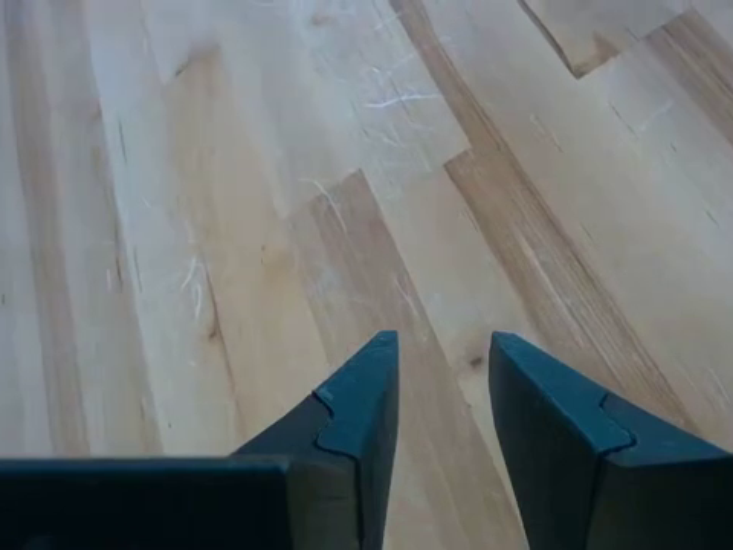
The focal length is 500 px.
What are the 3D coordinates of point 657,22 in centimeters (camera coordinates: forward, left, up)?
(16.5, -10.2, 8.8)

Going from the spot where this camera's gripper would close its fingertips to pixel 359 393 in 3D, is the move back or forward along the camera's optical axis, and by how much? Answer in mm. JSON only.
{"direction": "back", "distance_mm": 33}

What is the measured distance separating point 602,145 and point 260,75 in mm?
169

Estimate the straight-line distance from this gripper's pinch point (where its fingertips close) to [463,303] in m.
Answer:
0.069

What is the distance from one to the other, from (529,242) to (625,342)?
45mm

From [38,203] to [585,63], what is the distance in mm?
313

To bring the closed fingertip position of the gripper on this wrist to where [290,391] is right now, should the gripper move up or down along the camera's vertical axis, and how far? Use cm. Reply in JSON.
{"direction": "down", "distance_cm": 2.8}

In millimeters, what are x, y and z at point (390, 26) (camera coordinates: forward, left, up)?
(221, -11, 111)

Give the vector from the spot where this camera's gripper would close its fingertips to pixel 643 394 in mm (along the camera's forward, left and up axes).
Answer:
(33, -63, -17)

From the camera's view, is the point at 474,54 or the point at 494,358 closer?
the point at 494,358

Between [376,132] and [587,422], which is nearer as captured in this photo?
[587,422]

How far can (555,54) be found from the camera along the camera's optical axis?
0.180m

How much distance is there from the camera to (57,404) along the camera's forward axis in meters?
0.263

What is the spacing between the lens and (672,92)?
15.7cm

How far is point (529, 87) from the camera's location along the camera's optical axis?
182mm

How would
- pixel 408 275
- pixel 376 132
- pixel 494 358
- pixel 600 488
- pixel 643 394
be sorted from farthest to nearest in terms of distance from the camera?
pixel 376 132 → pixel 408 275 → pixel 643 394 → pixel 494 358 → pixel 600 488

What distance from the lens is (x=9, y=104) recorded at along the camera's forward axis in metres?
0.364

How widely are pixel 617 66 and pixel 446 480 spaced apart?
15.4 centimetres

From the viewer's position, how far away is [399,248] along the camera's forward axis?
0.629 feet

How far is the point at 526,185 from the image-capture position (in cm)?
17.4

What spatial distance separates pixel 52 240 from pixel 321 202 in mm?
182

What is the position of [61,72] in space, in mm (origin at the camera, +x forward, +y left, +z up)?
(343, 201, 134)

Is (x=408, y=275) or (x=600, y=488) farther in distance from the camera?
(x=408, y=275)

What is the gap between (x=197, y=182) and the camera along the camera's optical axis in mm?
254

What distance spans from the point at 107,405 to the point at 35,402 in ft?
0.181

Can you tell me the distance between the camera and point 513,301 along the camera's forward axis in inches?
6.53

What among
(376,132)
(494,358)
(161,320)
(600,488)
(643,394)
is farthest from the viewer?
(161,320)
